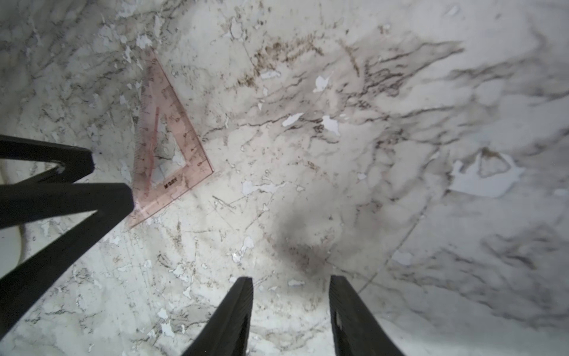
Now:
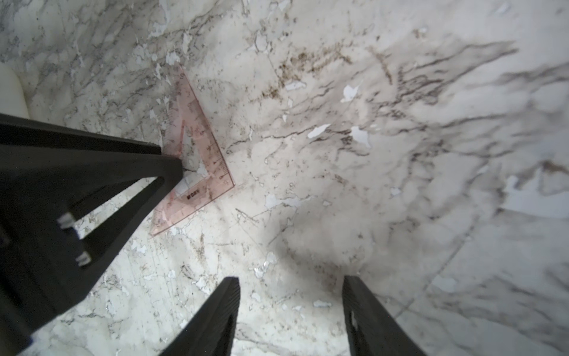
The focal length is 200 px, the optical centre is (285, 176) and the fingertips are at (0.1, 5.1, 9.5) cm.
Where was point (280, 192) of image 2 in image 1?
[256, 179]
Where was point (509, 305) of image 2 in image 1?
[453, 272]
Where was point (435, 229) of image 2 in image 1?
[395, 209]
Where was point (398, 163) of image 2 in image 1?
[364, 150]
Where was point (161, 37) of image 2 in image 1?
[130, 18]
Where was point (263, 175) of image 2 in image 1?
[239, 162]
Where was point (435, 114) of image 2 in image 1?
[396, 105]
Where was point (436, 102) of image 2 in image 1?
[397, 94]
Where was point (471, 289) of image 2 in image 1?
[423, 261]
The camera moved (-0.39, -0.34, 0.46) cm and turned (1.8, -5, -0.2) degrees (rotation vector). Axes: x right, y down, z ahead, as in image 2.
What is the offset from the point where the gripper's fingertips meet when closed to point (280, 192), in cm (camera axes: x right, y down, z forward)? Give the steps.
Match in image 1: (256, 179)
Lens distortion: small
Corrected for the turn = (256, 179) rotated by (-1.8, 5, 0.2) degrees = (274, 185)
Parallax in y = 185 - 192 = -7 px, too small to triangulate
Estimated depth ≈ 11.3 cm
Right of the camera = (x - centre x) * depth / focal length = (280 - 285) * 11.3 / 200 = -0.3 cm
Down from the camera = (y - centre y) * depth / focal length = (192 - 176) * 11.3 / 200 = 0.9 cm
From the fingertips = (right, down, depth) - fingertips = (-0.3, 0.9, 11.3) - (0.1, 5.1, 9.5) = (-0.4, -4.2, 1.8) cm
Is that point where the fingertips would close? no
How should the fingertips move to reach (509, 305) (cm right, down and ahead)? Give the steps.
Match in image 1: (453, 272)
Lens distortion: small
Corrected for the turn = (453, 272) rotated by (-1.8, 5, 0.2) degrees = (488, 289)
Parallax in x = 488 - 509 = -21 px
Pixels from centre = 488 - 285 = 203 px
Depth = (focal length * move right - pixels from centre * move ahead) / parallax = (200 * (-0.39) - 203 * 0.46) / (-21) = (-78 - 93.38) / (-21) = -171.38 / (-21) = 8.2 cm
Right of the camera ≈ 9.3 cm
Down from the camera ≈ 4.9 cm
From the fingertips = (right, down, depth) - fingertips = (9.3, 4.9, 8.2) - (0.1, 5.1, 9.5) = (9.2, -0.2, -1.3) cm
Is that point where the fingertips would close? no
